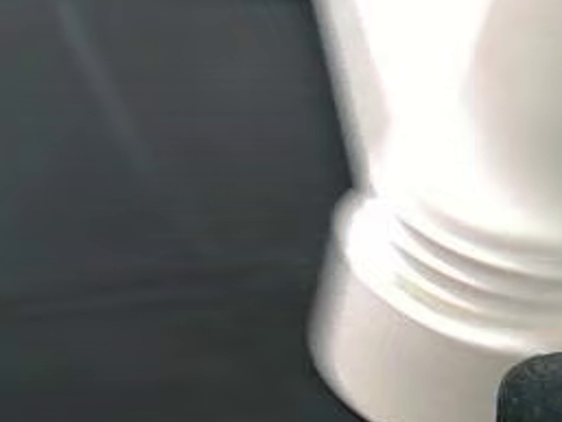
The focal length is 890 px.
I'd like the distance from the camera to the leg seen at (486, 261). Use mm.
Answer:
Approximately 171 mm
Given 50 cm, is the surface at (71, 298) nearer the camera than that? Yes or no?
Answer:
Yes
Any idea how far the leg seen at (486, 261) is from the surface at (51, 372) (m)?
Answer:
Approximately 0.105 m
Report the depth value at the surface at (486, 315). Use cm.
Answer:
Approximately 17.6 cm
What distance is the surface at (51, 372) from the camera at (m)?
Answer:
Approximately 0.209 m
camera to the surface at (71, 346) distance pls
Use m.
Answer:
Approximately 0.217 m
